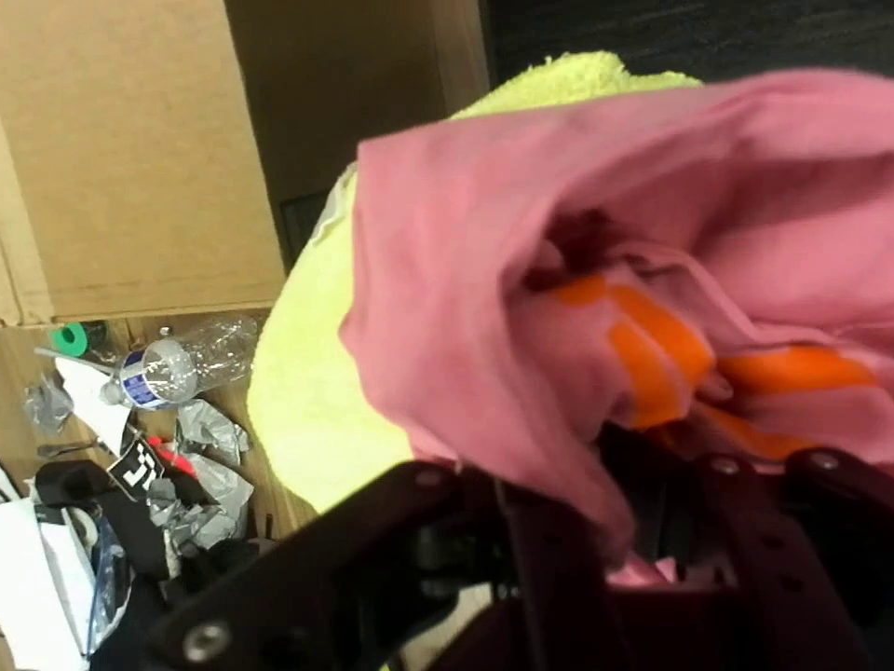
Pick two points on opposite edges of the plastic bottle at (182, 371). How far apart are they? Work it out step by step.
Actual size ≈ 6.5 cm
Edges: (169, 336), (192, 397)
Apparent size = √((192 - 169)² + (397 - 336)²) = 65 px
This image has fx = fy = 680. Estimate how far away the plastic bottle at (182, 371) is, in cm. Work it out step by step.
Distance from the camera = focal length · actual size / apparent size = 680 · 6.5 / 65 = 68.0 cm
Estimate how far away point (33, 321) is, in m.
0.39
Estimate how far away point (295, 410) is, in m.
0.22
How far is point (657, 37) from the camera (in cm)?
110.3
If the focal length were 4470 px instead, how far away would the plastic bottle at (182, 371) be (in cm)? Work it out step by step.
Distance from the camera = focal length · actual size / apparent size = 4470 · 6.5 / 65 = 447.0 cm
